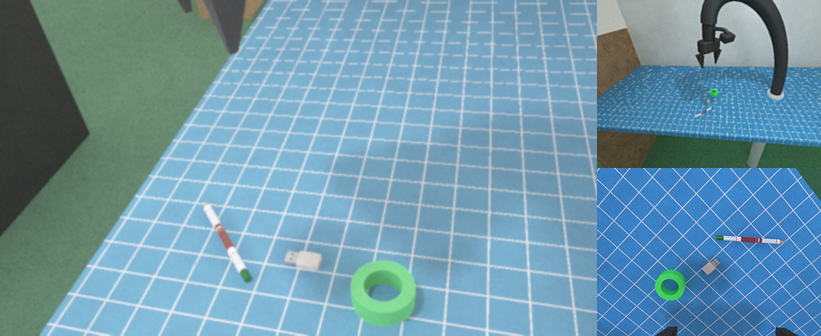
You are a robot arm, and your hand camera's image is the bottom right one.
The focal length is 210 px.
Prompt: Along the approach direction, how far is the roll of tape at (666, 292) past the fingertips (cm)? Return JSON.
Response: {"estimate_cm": 23.4}

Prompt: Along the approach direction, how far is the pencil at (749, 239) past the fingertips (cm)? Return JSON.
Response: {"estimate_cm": 23.6}

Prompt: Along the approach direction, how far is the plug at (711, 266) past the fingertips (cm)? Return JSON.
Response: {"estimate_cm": 23.7}

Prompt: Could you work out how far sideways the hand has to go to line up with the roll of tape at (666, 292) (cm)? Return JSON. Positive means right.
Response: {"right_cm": -9.3}

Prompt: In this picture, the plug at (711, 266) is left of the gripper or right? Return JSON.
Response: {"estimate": "left"}

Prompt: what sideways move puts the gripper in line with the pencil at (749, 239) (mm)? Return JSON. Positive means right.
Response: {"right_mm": 55}

